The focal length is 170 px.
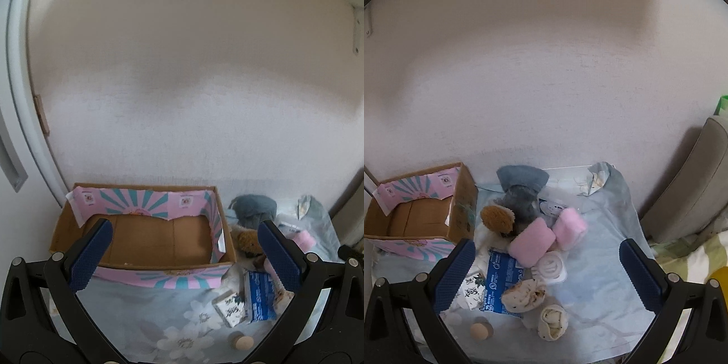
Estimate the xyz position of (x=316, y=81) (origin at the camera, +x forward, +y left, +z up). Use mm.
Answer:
(202, -247, 185)

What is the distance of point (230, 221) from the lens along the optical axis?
384 millimetres

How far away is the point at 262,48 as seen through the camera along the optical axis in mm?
181

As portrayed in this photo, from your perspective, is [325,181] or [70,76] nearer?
[70,76]

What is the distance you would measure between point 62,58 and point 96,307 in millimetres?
459

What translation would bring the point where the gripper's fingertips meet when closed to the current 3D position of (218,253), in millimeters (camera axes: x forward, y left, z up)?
(153, -63, -96)

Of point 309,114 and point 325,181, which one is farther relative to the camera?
point 325,181

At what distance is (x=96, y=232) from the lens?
0.290 feet

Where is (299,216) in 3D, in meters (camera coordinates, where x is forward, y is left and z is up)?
(0.388, -0.325, -0.098)

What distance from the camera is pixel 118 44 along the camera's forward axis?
178 mm

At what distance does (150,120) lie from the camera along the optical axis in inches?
10.53

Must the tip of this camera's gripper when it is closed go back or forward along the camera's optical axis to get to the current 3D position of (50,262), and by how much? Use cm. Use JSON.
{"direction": "back", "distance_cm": 7.2}

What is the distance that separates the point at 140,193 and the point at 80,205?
15.3 cm

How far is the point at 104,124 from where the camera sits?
10.41 inches

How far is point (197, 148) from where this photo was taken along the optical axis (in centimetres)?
30.4

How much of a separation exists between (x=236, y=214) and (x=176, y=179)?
170 mm

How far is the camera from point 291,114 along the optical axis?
0.253 m

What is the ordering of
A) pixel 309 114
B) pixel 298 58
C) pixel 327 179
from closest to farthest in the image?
pixel 298 58 < pixel 309 114 < pixel 327 179

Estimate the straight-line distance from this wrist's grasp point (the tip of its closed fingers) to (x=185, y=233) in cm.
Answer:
26.7

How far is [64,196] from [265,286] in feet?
1.604

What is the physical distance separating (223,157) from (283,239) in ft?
0.829

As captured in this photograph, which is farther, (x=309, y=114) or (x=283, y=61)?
(x=309, y=114)

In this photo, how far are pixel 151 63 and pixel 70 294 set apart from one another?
0.875 feet

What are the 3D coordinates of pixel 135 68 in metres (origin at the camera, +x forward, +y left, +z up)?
(0.206, 0.070, 0.168)

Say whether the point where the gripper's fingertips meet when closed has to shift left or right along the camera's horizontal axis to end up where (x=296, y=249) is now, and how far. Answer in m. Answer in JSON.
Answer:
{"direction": "right", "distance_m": 0.055}

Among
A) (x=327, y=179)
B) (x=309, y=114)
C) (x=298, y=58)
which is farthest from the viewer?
(x=327, y=179)

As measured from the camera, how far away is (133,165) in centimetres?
32.1
